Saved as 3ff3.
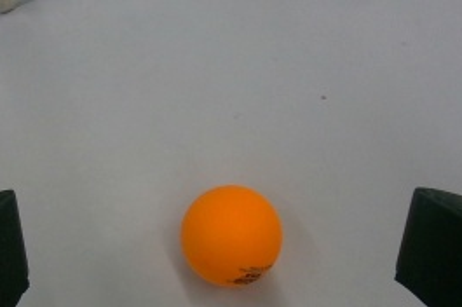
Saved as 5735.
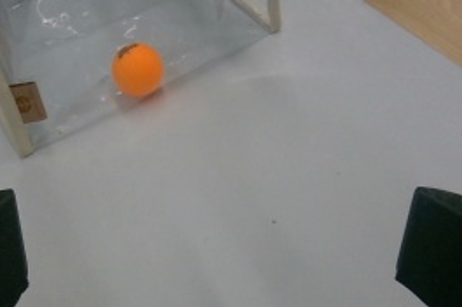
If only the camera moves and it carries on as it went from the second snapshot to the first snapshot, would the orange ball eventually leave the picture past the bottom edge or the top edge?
the bottom edge

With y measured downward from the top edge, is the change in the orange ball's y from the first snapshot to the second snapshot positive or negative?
negative

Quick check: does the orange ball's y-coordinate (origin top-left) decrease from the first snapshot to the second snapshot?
yes

